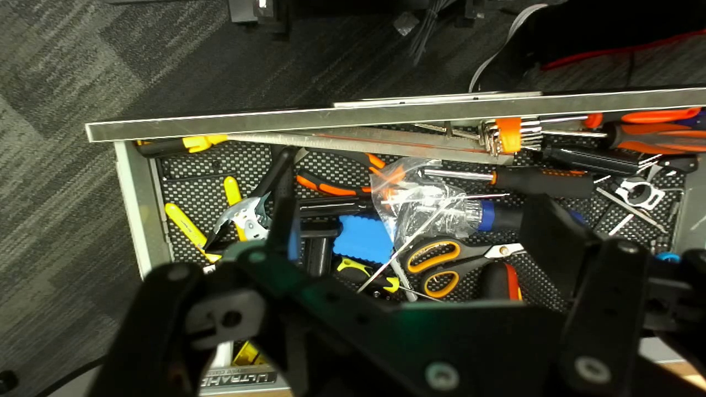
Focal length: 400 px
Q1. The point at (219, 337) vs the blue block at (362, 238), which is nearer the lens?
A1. It looks like the point at (219, 337) is nearer.

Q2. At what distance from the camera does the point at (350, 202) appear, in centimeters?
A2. Close to 47.0 centimeters.

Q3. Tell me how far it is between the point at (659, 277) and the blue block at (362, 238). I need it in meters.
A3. approx 0.368 meters

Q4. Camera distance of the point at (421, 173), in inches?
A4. I'd estimate 18.2 inches.

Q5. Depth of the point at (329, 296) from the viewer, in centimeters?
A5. Looks like 9.0 centimeters.

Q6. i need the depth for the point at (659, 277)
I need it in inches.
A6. Close to 4.4 inches.

